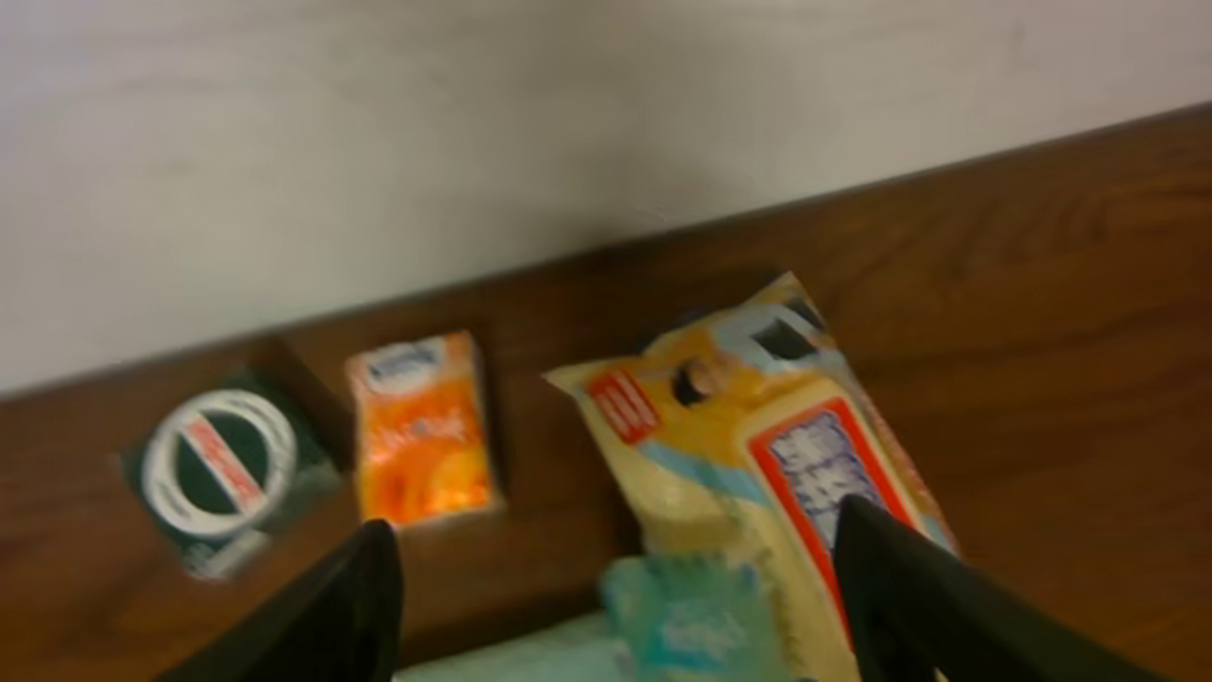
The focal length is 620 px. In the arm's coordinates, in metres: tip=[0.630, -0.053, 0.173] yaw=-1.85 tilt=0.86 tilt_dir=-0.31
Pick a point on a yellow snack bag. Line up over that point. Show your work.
Yellow snack bag: at (743, 434)
Spot straight below the gripper: (585, 601)
Gap right in the image ~ 0.055 m
Gap up in the image ~ 0.054 m
Image right, in the arm's axes = (cos(yaw), sin(yaw)) = (cos(-1.85), sin(-1.85)) = (-0.276, -0.961)
Image up, in the arm's axes = (-sin(yaw), cos(yaw)) = (0.961, -0.276)
Move = gap right * image right + gap up * image up = 0.055 * (-0.276, -0.961) + 0.054 * (0.961, -0.276) = (0.037, -0.068) m
Goal = tip + move = (0.630, -0.053) + (0.037, -0.068) = (0.667, -0.121) m
Distance to move = sqrt(0.037**2 + (-0.068)**2) = 0.077 m
Lined up before the move (within 0.02 m)? 0.077 >= 0.02, so no
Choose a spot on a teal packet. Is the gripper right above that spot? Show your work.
Teal packet: at (230, 470)
Spot straight below the gripper: (585, 601)
Gap right in the image ~ -0.141 m
Gap up in the image ~ 0.045 m
Image right, in the arm's axes = (cos(yaw), sin(yaw)) = (cos(-1.85), sin(-1.85)) = (-0.276, -0.961)
Image up, in the arm's axes = (-sin(yaw), cos(yaw)) = (0.961, -0.276)
Move = gap right * image right + gap up * image up = -0.141 * (-0.276, -0.961) + 0.045 * (0.961, -0.276) = (0.082, 0.123) m
Goal = tip + move = (0.630, -0.053) + (0.082, 0.123) = (0.712, 0.070) m
Distance to move = sqrt(0.082**2 + 0.123**2) = 0.148 m
Lined up (within 0.02 m)? 0.148 >= 0.02, so no
